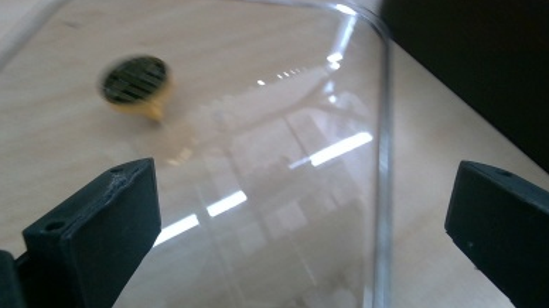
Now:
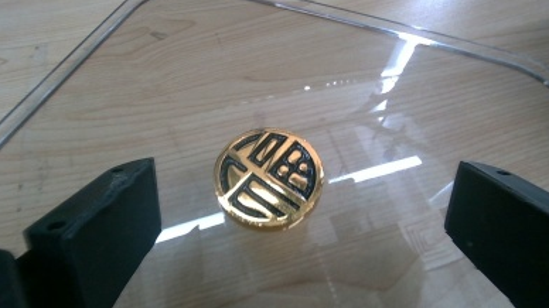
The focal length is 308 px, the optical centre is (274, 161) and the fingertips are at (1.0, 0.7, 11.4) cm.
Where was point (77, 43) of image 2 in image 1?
[0, 38]
